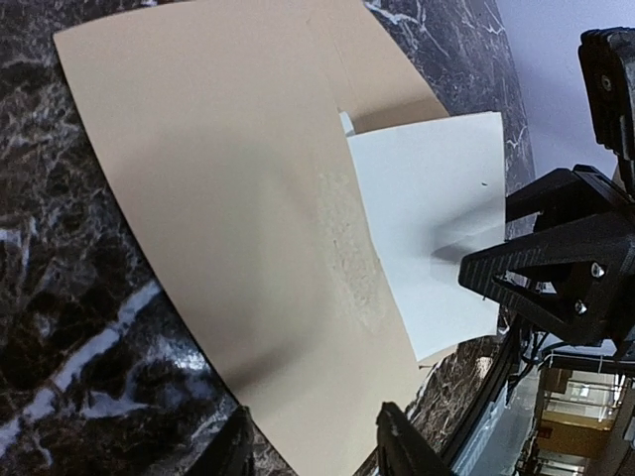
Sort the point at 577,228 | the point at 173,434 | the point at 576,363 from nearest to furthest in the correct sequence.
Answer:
1. the point at 173,434
2. the point at 577,228
3. the point at 576,363

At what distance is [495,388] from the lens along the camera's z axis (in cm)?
34.1

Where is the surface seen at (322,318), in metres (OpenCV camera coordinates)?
(0.005, 0.031, 0.131)

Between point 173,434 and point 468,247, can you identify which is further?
point 468,247

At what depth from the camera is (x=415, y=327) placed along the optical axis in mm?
175

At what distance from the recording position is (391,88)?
167 mm

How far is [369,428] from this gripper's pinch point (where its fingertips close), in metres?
0.085

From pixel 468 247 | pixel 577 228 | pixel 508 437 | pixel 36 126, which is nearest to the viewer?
pixel 36 126

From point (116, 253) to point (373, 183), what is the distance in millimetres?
105

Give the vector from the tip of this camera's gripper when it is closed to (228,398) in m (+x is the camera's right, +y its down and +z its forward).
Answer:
(-0.030, 0.000, 0.013)

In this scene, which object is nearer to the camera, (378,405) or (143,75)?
(143,75)

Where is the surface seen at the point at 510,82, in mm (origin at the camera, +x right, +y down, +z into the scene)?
(298, -232, 407)

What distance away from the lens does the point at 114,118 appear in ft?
0.257

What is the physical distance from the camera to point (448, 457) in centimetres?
25.3

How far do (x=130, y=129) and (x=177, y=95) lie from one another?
0.018 meters

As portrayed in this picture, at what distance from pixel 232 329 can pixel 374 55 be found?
5.80 inches

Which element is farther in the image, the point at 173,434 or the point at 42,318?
the point at 173,434

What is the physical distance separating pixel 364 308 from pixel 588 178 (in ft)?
0.469

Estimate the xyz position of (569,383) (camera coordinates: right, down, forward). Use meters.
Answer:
(4.175, 2.307, 4.016)

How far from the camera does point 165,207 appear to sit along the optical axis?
0.296 ft

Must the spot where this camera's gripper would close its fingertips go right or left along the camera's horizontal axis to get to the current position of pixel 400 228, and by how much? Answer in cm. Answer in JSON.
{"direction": "right", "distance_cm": 3.9}

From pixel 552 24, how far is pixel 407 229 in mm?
612

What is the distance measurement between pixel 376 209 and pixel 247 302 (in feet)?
0.235

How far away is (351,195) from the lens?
0.458 ft

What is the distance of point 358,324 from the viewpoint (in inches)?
5.75

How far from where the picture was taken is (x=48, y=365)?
0.218 ft

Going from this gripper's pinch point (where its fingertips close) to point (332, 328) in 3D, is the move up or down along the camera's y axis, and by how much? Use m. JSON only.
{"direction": "up", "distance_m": 0.018}
